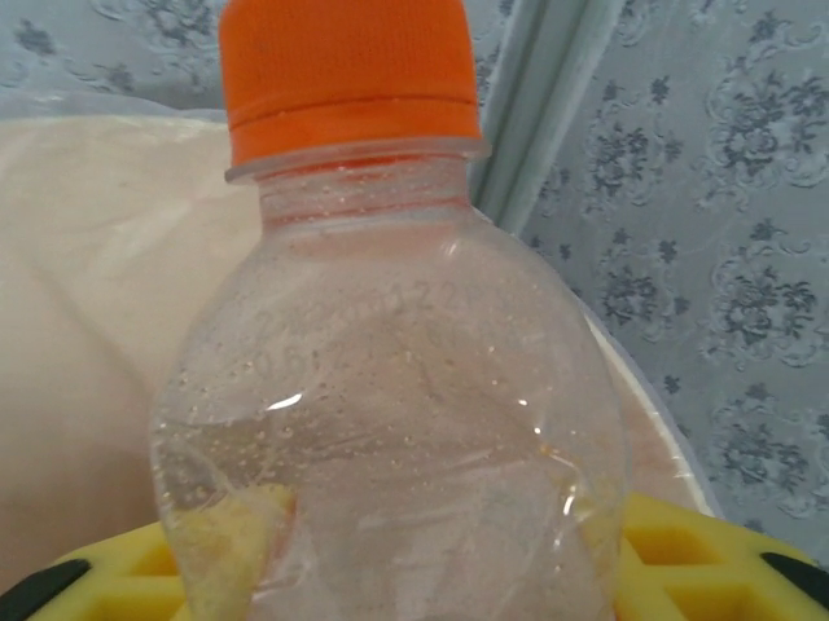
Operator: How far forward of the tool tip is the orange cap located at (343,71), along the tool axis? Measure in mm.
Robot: 17 mm
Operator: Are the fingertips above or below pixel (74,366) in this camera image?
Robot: below
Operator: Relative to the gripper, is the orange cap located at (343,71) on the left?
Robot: yes
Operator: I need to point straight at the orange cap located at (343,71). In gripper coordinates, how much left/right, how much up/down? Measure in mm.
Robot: 12 mm to the left / 72 mm up
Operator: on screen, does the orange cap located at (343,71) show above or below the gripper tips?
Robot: above
